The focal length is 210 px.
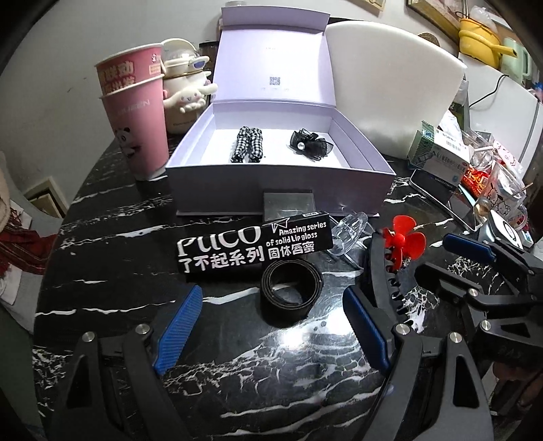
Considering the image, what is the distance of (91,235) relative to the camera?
0.179 metres

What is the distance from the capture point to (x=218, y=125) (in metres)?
0.336

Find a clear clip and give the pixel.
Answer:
(350,231)

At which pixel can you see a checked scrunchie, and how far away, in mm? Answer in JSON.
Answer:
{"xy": [249, 144], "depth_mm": 269}

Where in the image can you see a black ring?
(292, 295)

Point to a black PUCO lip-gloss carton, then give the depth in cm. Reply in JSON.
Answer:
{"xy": [251, 248], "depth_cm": 14.3}

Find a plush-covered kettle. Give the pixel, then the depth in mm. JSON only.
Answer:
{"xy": [185, 88], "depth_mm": 264}

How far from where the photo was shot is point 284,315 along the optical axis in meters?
0.136

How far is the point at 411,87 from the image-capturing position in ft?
0.750

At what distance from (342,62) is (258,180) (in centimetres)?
33.1

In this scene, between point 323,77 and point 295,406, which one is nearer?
point 295,406

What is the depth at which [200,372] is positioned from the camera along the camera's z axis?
0.111m

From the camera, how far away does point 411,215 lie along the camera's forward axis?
0.226 metres

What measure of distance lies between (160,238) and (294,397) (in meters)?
0.179

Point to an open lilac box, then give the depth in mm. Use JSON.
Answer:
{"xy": [237, 189], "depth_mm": 185}

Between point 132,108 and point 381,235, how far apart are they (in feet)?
0.960

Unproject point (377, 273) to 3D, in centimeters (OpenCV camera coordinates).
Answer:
(8.5, 3.5, 14.9)

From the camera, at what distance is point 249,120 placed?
33.5cm

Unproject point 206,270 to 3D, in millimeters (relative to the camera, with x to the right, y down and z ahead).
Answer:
(-47, 30, 147)

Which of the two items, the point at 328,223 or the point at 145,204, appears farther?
the point at 145,204

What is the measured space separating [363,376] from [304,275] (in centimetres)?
9.2

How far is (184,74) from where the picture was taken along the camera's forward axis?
25.2cm

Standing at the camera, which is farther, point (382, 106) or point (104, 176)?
point (382, 106)
